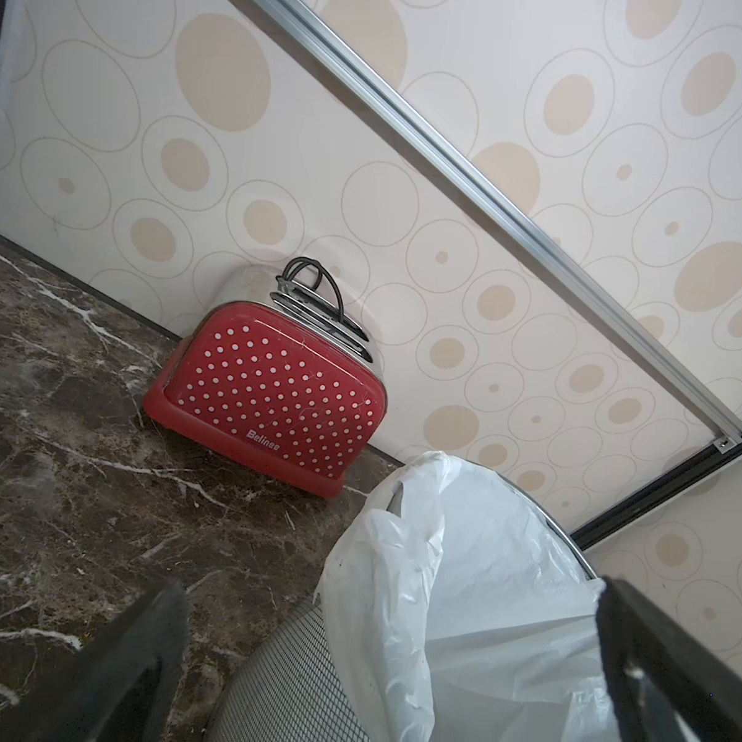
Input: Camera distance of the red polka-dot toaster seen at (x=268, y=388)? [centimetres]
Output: approx. 48.9 cm
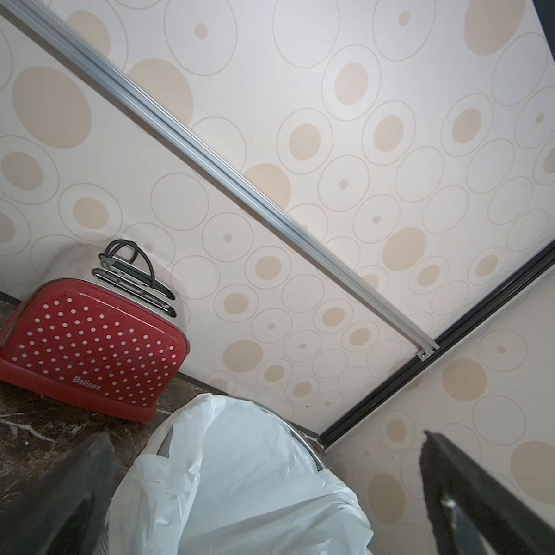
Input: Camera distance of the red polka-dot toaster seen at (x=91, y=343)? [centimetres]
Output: approx. 47.5 cm
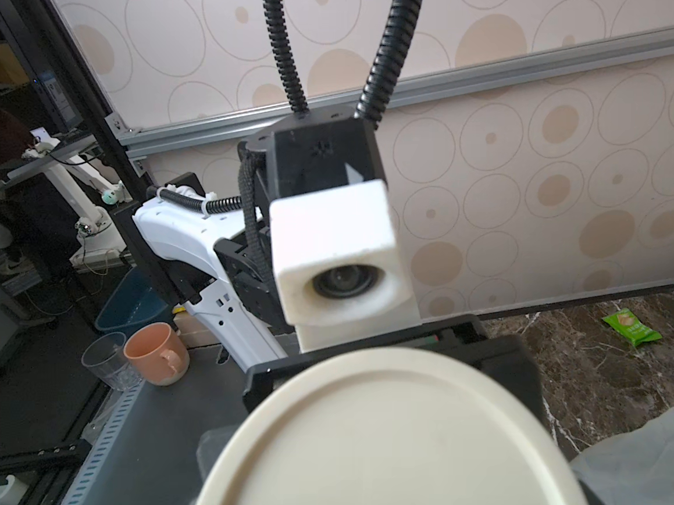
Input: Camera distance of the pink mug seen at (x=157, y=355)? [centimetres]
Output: approx. 73.8 cm
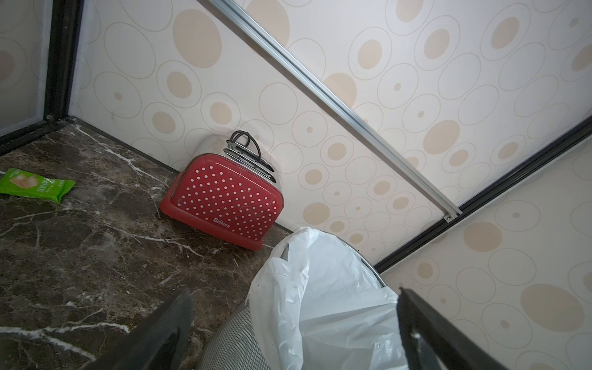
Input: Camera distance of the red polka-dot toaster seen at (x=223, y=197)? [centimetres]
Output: approx. 48.7 cm
